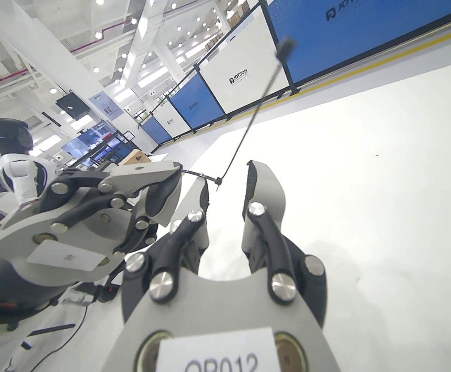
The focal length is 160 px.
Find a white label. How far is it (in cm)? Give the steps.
Pixel: (249, 350)
Opposite edges: (159, 349), (276, 349)
Size in the image = 276 - 159 = 117 px
True size ≈ 3.1 cm
Depth = focal length · true size / size in the image = 160 · 3.1 / 117 = 4.2 cm
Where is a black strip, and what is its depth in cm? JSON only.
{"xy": [268, 17], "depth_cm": 181.3}
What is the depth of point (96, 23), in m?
3.64
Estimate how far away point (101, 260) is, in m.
0.12
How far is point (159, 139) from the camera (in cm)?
460.1
